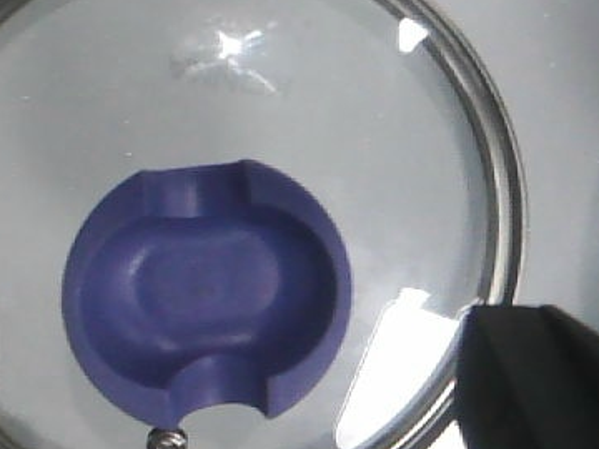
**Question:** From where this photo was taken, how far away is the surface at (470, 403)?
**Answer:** Around 10.7 centimeters.

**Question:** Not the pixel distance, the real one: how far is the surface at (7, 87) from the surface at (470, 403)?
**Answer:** Looks like 15.0 centimeters.

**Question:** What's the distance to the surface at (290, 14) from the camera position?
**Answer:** Approximately 21.2 centimeters.

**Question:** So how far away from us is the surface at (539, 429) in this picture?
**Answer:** Around 9.0 centimeters.

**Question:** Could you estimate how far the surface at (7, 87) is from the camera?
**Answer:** Looks like 20.7 centimeters.

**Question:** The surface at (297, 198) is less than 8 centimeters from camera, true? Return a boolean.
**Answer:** False

